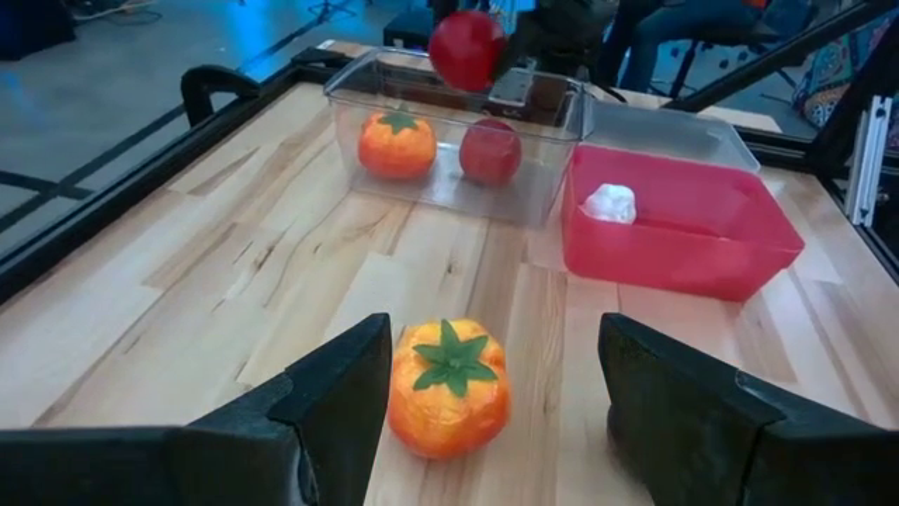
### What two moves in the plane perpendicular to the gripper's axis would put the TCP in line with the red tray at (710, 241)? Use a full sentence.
Aligning the claw with the red tray at (710, 241) in the gripper frame takes 18.9 centimeters to the right and 5.3 centimeters down.

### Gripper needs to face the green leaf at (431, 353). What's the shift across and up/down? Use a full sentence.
To point right at the green leaf at (431, 353), I need to shift 2.3 centimeters to the left and 8.0 centimeters down.

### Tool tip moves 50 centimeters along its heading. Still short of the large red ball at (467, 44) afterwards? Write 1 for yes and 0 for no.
0

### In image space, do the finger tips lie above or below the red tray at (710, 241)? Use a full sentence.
The finger tips appear below the red tray at (710, 241) in the image.

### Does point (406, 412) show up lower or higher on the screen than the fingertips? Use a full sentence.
In the image, point (406, 412) appears lower than the fingertips.

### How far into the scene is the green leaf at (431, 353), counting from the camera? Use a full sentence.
The distance between the lens and the green leaf at (431, 353) is 25.1 centimeters.

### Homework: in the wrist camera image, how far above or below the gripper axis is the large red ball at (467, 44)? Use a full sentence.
According to the wrist camera, the large red ball at (467, 44) sits relative to the claw's center line at 9.3 centimeters up.

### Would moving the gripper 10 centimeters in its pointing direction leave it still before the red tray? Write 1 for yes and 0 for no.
1

